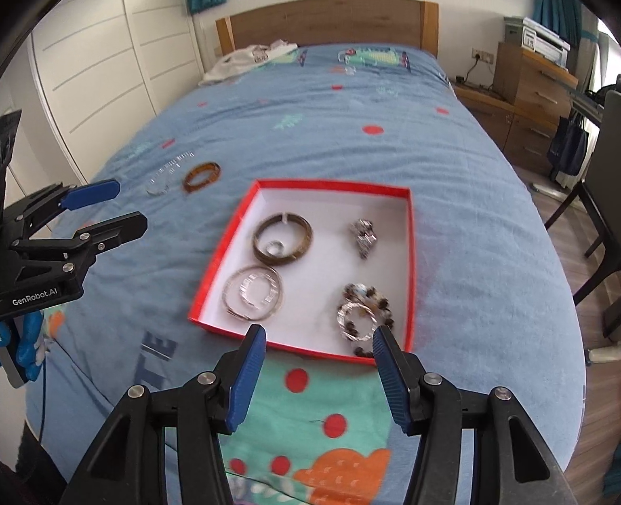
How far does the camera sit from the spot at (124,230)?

12.9 cm or so.

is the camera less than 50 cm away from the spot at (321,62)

No

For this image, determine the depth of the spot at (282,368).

I'd say 20.2 cm.

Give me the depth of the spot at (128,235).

It's 13.3 cm away.

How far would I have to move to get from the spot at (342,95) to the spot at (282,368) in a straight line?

75.3 cm

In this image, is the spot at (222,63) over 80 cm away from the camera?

Yes

